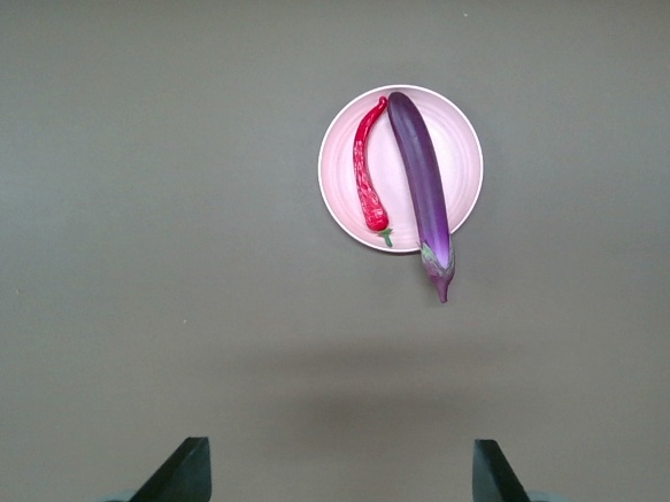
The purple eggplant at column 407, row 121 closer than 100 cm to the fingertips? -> Yes.
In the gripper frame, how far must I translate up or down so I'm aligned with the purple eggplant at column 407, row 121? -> Up: 21.2 cm.
